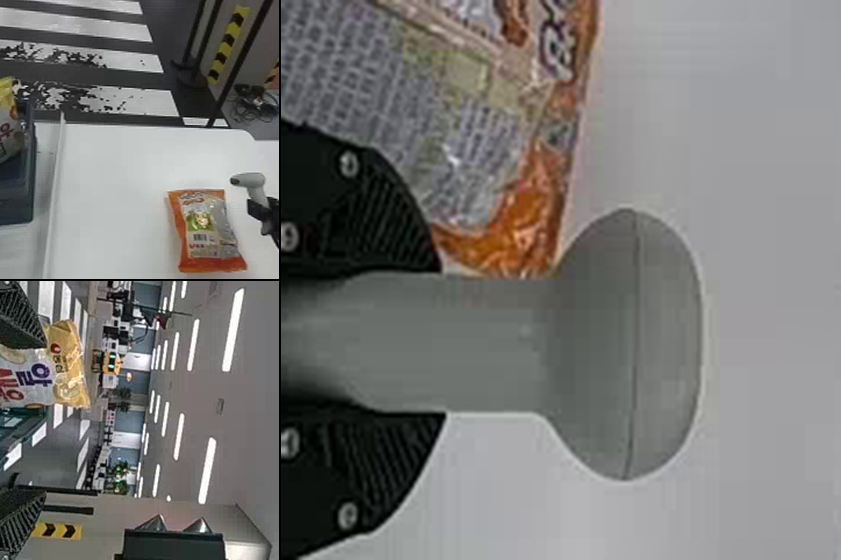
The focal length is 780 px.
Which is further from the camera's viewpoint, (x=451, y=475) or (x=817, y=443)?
(x=817, y=443)

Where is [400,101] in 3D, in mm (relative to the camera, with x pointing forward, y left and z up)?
(261, 49, 56)

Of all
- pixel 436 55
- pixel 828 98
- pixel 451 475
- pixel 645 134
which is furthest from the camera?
pixel 828 98

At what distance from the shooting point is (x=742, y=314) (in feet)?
1.454

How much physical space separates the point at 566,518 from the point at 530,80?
0.213 meters

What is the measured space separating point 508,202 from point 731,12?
19.8cm

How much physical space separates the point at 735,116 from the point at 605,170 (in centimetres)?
9.3

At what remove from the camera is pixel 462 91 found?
0.272 meters

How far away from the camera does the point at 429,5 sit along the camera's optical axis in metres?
0.261

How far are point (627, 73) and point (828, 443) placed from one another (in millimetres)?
283

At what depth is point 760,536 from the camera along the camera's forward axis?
1.545 ft

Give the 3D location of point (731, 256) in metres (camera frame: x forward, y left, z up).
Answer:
(0.434, -0.097, 0.013)

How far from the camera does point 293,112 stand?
247 millimetres

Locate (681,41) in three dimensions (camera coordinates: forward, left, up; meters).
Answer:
(0.400, -0.062, 0.121)

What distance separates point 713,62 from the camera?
0.414m

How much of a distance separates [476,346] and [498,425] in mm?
174

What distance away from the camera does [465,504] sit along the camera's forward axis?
353mm

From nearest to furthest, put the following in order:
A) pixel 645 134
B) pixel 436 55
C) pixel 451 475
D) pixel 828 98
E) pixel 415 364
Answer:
1. pixel 415 364
2. pixel 436 55
3. pixel 451 475
4. pixel 645 134
5. pixel 828 98

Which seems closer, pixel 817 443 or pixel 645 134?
pixel 645 134

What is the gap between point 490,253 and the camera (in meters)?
0.301

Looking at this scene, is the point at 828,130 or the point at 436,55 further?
the point at 828,130

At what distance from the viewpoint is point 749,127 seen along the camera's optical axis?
1.422 ft

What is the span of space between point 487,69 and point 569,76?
4.5 cm
